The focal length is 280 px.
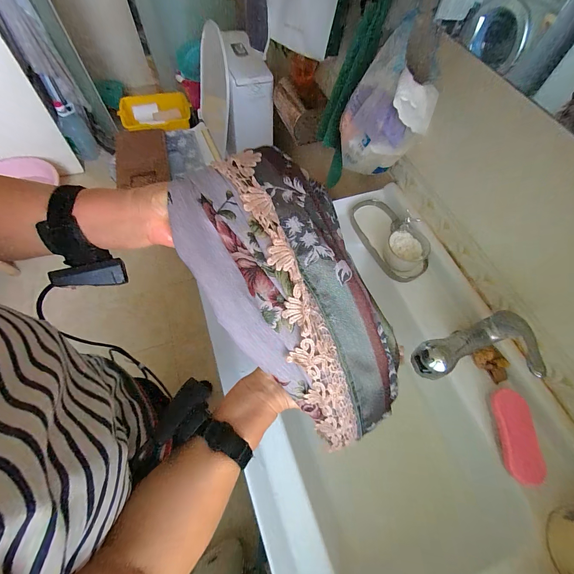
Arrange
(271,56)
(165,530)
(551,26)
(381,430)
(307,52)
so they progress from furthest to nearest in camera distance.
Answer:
(551,26)
(271,56)
(307,52)
(381,430)
(165,530)

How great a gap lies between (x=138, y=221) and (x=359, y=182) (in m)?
0.705

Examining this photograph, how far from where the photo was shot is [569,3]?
1.409m

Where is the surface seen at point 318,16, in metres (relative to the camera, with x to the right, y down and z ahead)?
(0.073, -0.624, 0.640)

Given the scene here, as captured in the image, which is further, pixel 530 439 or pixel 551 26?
pixel 551 26

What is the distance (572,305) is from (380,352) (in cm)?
34.9

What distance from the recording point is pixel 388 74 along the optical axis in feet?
1.586

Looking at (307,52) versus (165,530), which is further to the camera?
(307,52)

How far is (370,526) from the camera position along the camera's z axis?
1.568 feet

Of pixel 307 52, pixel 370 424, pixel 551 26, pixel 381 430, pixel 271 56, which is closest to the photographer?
pixel 370 424

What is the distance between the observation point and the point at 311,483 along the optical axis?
544 millimetres

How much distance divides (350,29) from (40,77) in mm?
1704

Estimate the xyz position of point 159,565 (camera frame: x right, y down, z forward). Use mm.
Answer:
(-104, 226, 225)

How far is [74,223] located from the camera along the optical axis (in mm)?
287

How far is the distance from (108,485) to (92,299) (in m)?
1.432

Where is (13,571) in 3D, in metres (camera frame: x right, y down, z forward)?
(-0.144, 0.149, 0.146)

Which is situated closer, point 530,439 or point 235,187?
point 235,187

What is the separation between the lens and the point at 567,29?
153.1cm

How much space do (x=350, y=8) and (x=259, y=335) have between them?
81.8 cm

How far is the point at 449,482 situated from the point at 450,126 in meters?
0.671

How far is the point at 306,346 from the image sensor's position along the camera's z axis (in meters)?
0.293

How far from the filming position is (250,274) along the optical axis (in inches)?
11.17

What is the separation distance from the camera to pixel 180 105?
137.7 centimetres
